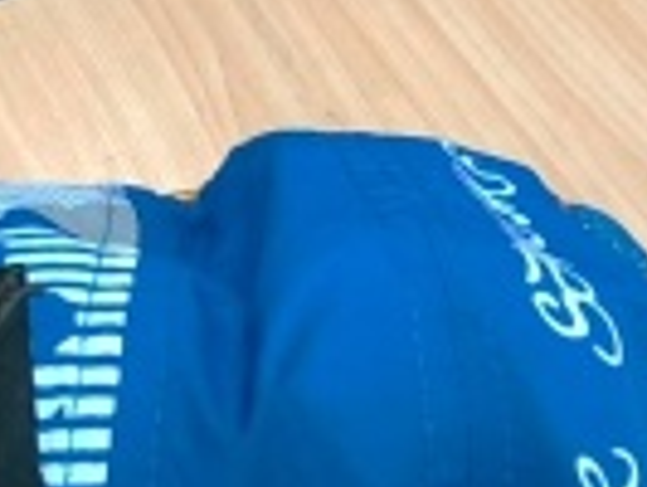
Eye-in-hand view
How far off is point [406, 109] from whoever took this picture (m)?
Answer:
0.481 meters
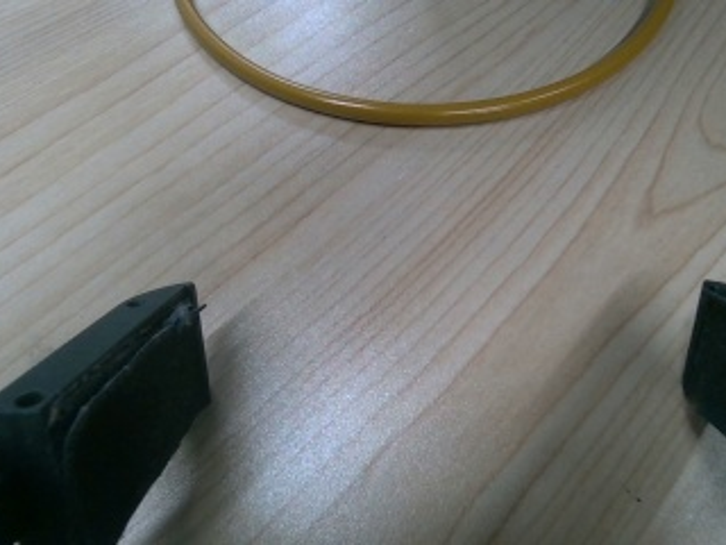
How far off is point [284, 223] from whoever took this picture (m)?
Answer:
0.117 meters
